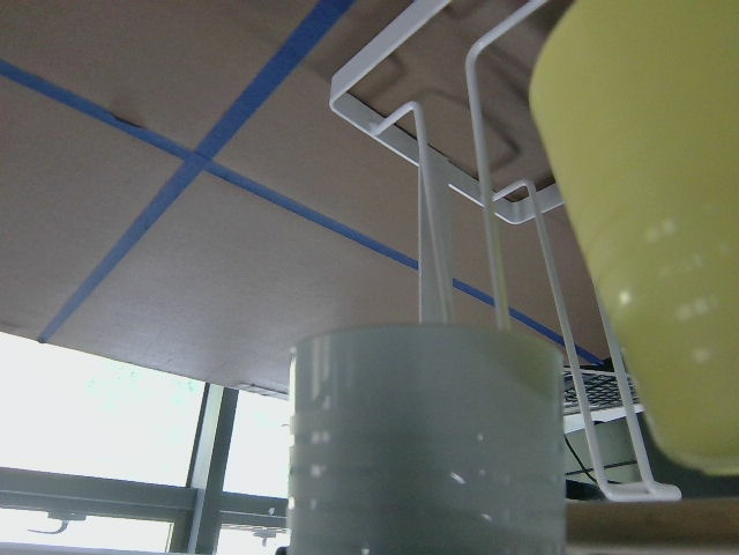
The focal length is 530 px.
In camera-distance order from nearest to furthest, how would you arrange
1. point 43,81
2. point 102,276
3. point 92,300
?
point 43,81 < point 102,276 < point 92,300

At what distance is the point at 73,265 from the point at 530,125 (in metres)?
0.34

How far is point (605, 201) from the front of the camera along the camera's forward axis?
3.95 inches

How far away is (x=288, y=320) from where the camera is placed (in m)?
0.47

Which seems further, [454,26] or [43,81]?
[43,81]

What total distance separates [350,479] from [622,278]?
2.48 inches

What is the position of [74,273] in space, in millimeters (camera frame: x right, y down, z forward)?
(-226, -2, 407)

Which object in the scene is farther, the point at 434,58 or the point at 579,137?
the point at 434,58

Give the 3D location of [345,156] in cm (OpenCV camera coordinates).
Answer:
(-1.3, -6.1, 27.2)

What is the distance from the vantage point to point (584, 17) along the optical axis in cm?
10.3

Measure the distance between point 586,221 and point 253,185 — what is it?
222mm

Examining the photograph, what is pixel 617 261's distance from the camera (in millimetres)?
99

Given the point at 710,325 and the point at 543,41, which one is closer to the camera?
the point at 710,325

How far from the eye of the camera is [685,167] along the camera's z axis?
0.09m

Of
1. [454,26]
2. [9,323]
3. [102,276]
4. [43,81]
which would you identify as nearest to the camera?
[454,26]

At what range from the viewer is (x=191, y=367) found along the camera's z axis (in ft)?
1.99

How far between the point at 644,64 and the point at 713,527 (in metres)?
0.10

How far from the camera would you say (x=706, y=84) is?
85mm

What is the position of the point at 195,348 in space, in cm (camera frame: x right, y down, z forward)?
(-18.0, 7.5, 54.8)

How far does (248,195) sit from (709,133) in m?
0.26

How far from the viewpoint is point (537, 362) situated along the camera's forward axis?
4.34 inches

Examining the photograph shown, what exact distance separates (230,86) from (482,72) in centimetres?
10.8

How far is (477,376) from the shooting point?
0.333 feet
